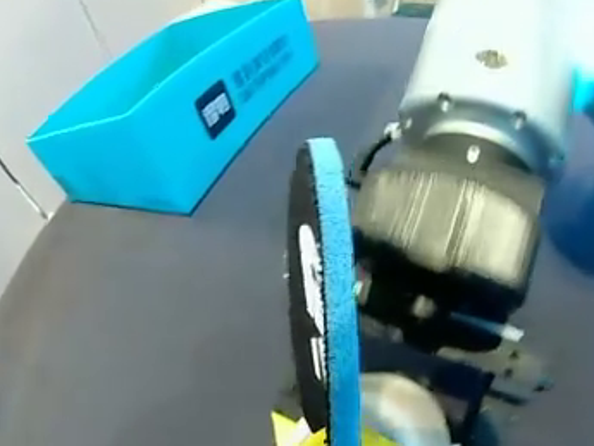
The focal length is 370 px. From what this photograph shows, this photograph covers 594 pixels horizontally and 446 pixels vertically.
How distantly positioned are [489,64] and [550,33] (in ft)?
0.18

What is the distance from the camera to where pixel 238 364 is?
0.26 metres

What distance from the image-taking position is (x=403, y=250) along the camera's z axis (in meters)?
0.10

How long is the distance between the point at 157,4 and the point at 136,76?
5.333 ft

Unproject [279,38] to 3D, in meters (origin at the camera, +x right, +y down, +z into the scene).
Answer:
(-0.033, -0.270, 0.483)

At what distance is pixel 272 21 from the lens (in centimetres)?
45.8

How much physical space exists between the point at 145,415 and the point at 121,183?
0.27 metres

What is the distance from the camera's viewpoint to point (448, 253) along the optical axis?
9.7cm

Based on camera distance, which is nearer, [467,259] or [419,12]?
[467,259]

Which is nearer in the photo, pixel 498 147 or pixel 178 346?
pixel 498 147

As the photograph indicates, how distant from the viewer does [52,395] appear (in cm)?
29.1

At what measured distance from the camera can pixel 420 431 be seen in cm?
11.7

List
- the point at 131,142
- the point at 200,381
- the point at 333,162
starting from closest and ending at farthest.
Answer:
the point at 333,162 → the point at 200,381 → the point at 131,142

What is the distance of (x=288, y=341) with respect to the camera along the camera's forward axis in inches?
10.48

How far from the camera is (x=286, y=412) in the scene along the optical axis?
0.543ft

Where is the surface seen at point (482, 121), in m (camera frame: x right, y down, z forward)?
(0.082, -0.050, 0.146)

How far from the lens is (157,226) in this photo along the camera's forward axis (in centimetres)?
40.7

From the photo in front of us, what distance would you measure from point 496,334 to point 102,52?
204.7 cm

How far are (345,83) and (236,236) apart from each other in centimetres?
31.1

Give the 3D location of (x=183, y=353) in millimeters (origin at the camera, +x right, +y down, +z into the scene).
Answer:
(-99, 106, 283)

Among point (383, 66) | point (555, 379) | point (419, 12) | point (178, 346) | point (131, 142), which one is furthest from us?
point (419, 12)

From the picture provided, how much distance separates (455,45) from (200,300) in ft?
0.92

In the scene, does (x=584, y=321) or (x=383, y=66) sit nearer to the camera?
(x=584, y=321)
